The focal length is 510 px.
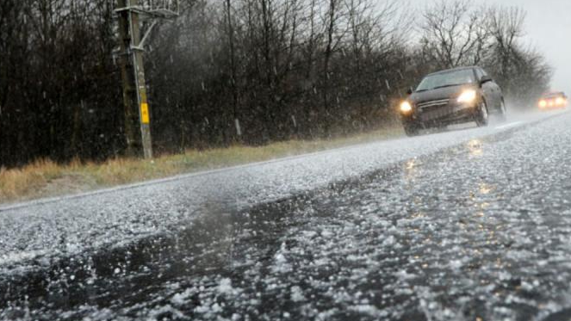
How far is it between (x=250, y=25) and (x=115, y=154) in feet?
25.7

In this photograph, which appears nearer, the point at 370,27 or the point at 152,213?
the point at 152,213

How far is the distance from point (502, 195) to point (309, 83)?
68.0 feet

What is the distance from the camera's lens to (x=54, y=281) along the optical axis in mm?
1872

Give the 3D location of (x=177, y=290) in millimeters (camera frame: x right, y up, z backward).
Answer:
(-327, -395, -1528)

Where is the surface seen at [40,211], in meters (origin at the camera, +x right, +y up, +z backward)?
(-2.37, -0.49, -4.83)

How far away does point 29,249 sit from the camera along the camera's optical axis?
105 inches

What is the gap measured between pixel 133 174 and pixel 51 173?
146cm

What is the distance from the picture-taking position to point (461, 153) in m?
5.04

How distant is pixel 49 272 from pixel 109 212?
6.29 ft

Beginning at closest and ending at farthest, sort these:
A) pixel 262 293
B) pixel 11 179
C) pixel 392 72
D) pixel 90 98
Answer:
pixel 262 293, pixel 11 179, pixel 90 98, pixel 392 72

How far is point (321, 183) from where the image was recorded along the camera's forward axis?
4.17 meters

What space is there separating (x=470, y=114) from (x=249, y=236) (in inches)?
400

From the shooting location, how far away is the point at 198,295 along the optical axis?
144cm

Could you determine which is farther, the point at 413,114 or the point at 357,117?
the point at 357,117

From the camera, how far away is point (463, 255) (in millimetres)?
1462

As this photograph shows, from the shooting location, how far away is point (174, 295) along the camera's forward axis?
1.48 m

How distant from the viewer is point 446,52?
136 feet

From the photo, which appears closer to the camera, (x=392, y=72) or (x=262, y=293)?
(x=262, y=293)

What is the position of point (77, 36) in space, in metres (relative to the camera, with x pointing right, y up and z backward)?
(-7.59, 4.54, -18.39)

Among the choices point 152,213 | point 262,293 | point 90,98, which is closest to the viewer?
point 262,293

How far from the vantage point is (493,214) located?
1.98m

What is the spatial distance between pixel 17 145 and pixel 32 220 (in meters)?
14.5
